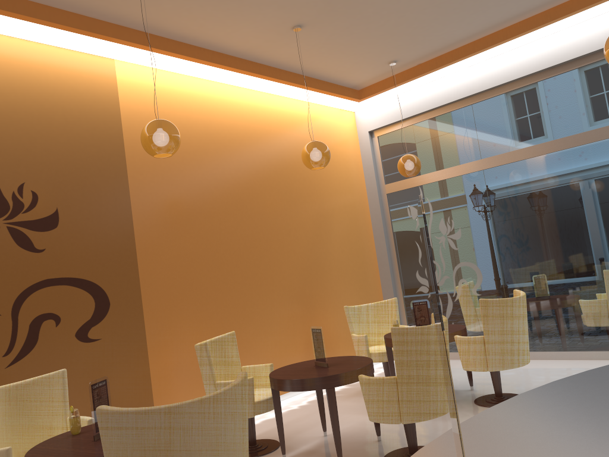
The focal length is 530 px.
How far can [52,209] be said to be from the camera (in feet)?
15.2

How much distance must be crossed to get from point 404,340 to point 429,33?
13.0 feet

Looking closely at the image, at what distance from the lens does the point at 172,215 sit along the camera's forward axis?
217 inches

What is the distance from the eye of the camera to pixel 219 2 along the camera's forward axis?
188 inches

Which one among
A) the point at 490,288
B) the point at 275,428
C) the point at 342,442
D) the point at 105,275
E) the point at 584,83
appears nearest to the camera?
the point at 342,442

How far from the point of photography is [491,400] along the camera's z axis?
5058 mm

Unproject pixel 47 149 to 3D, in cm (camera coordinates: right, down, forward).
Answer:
(-228, -70, 468)

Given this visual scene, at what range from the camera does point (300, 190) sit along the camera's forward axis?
7052 mm

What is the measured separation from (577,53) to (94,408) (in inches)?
243

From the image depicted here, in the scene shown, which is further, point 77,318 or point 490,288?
point 490,288

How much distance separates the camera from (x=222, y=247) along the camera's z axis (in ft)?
19.5

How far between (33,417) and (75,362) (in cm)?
78

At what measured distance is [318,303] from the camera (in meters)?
6.95

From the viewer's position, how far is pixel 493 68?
678 centimetres

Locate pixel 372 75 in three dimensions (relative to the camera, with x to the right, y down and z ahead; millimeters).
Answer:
(919, -2076, 7177)

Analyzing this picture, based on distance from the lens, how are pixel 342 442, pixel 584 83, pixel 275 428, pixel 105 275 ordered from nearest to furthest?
pixel 342 442 < pixel 105 275 < pixel 275 428 < pixel 584 83

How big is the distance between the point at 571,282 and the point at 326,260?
3.03 meters

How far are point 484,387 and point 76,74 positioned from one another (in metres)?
5.21

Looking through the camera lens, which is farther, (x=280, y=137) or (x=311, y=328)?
(x=280, y=137)

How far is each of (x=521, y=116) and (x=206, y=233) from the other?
4177mm

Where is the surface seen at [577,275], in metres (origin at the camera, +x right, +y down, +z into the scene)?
(3.24, 0.56, 6.27)

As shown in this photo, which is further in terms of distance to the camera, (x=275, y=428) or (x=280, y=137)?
(x=280, y=137)

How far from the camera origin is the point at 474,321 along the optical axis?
7146 millimetres
